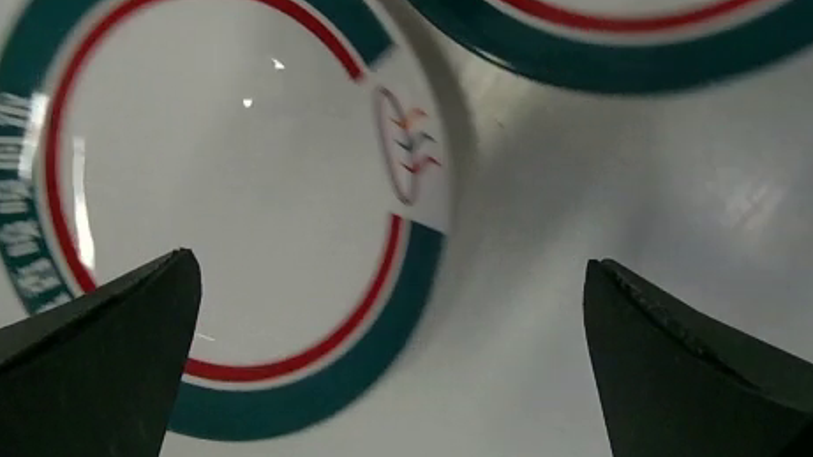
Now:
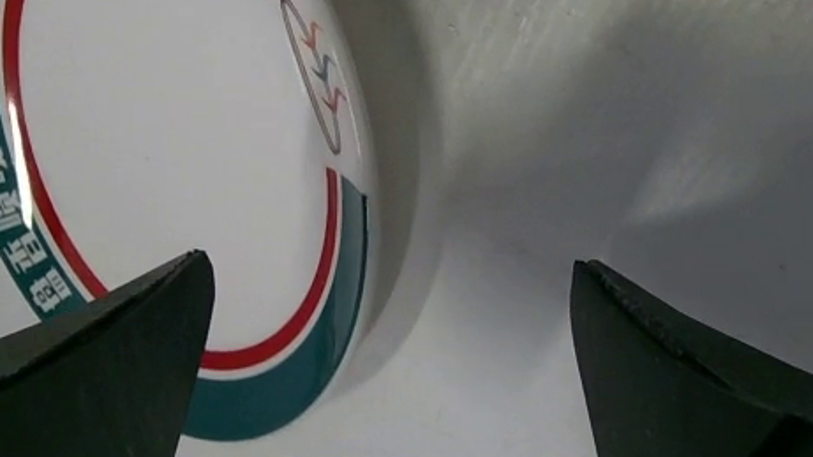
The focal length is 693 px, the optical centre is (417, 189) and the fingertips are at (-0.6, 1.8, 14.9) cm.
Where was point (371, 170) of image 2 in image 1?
[449, 218]
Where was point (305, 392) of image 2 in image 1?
[334, 400]
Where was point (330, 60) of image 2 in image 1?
[429, 137]
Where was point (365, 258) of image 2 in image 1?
[429, 289]
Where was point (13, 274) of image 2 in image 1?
[20, 297]
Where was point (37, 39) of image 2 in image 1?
[98, 88]
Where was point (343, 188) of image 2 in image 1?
[410, 230]
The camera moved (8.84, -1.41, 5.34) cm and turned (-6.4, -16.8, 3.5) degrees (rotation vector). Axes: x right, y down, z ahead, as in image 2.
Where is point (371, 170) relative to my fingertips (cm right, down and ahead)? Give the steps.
Match in image 1: (449, 218)
Lens distortion: small
With the camera's turn undone = (449, 218) rotated by (6.4, 16.8, -3.5) degrees = (661, 131)
Parallax in x = 661 - 371 = 290 px
Pixels from centre = 661 - 417 = 244 px
Depth = (focal length · move right - pixels from centre · move ahead) / parallax = (693 · 8.84 - 244 · 5.34) / 290 = (6126.12 - 1302.96) / 290 = 4823.16 / 290 = 16.6 cm
Right of the camera = (x - centre x) · depth / focal length = (371 - 417) · 16.6 / 693 = -1.1 cm
Down from the camera = (y - centre y) · depth / focal length = (170 - 189) · 16.6 / 693 = -0.5 cm
Offset = (right, down, depth) - fingertips = (-1.1, -0.5, 16.6) - (-0.6, 1.8, 14.9) = (-0.5, -2.3, 1.7) cm
Between the fingers? no
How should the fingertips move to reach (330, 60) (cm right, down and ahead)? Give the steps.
Match in image 1: (429, 137)
Lens distortion: small
With the camera's turn undone = (429, 137) rotated by (6.4, 16.8, -3.5) degrees = (635, 46)
Parallax in x = 635 - 330 = 305 px
Pixels from centre = 635 - 417 = 218 px
Depth = (focal length · move right - pixels from centre · move ahead) / parallax = (693 · 8.84 - 218 · 5.34) / 305 = (6126.12 - 1164.12) / 305 = 4962 / 305 = 16.3 cm
Right of the camera = (x - centre x) · depth / focal length = (330 - 417) · 16.3 / 693 = -2.0 cm
Down from the camera = (y - centre y) · depth / focal length = (60 - 189) · 16.3 / 693 = -3.0 cm
Offset = (right, down, depth) - fingertips = (-2.0, -3.0, 16.3) - (-0.6, 1.8, 14.9) = (-1.4, -4.8, 1.4) cm
Between the fingers? no
